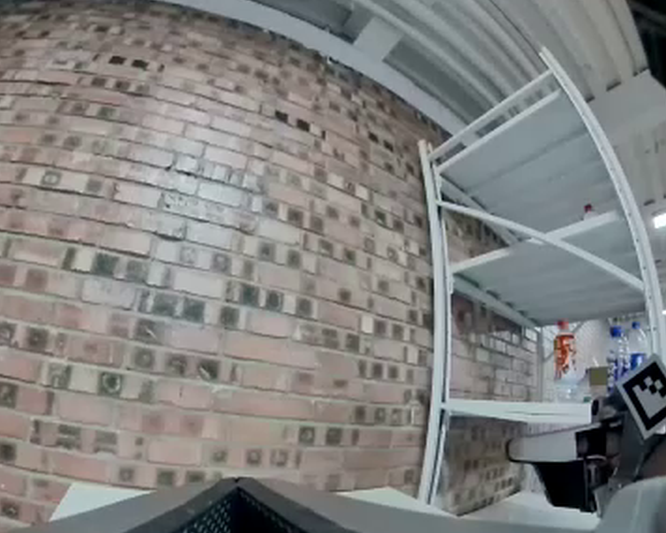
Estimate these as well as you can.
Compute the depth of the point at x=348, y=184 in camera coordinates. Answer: 93.4 centimeters
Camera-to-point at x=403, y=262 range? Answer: 96.0 centimeters
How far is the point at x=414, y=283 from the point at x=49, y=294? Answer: 100.0 centimeters
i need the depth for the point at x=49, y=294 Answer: 37.2 centimeters
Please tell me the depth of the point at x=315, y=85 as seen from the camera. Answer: 104.7 centimeters
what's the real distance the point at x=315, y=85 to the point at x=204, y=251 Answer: 82.9 centimeters
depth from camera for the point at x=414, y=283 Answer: 96.3 centimeters
